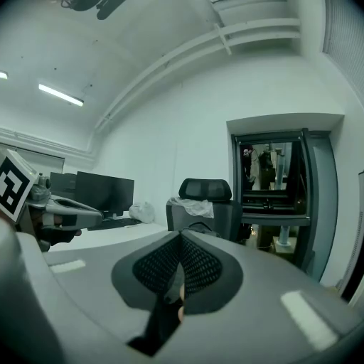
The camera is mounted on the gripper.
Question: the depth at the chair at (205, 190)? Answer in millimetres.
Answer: 746 millimetres

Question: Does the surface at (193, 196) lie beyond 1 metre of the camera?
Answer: no

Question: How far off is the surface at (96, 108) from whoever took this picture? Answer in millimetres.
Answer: 2284 millimetres

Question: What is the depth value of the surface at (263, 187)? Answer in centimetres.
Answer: 112.4 centimetres

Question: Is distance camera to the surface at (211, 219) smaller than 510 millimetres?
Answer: no

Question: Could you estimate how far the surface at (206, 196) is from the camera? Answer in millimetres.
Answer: 728 millimetres

